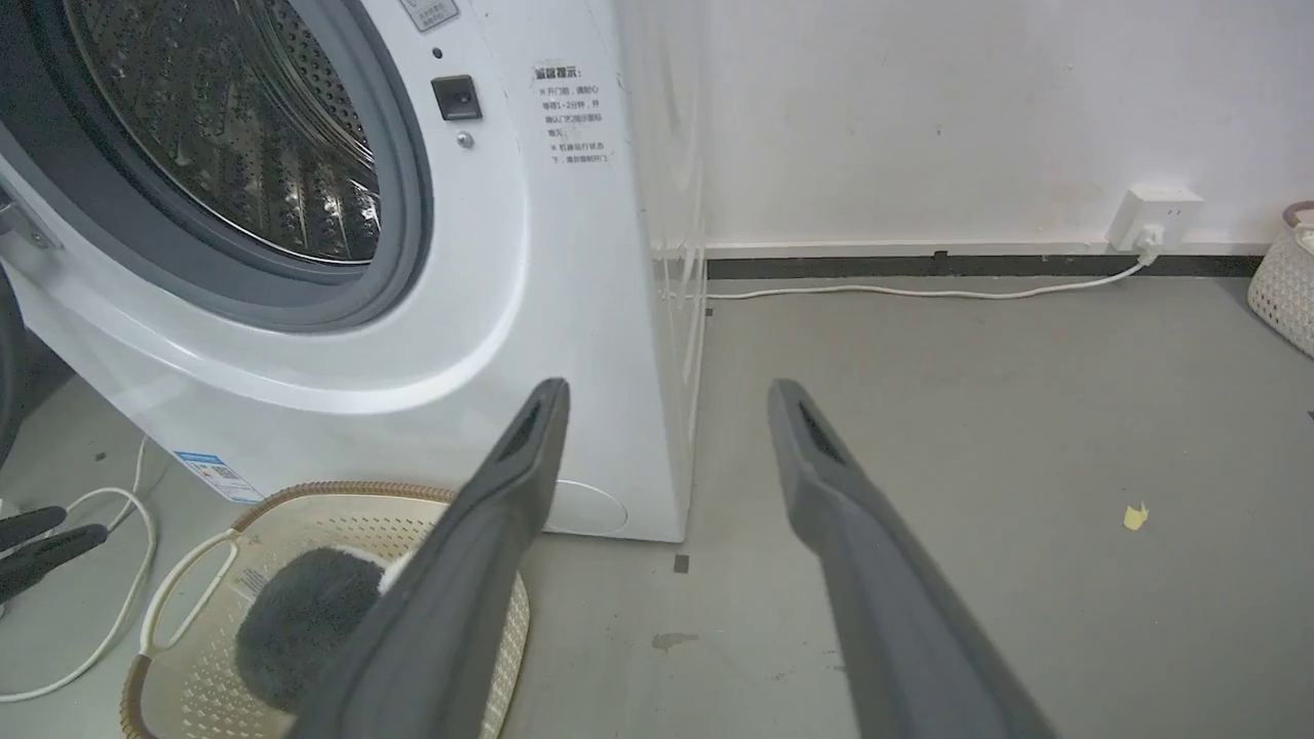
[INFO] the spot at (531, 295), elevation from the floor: 370 millimetres
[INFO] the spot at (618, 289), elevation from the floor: 374 millimetres
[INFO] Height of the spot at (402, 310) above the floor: 340 millimetres
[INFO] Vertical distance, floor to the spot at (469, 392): 274 millimetres
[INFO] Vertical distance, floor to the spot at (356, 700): 503 millimetres
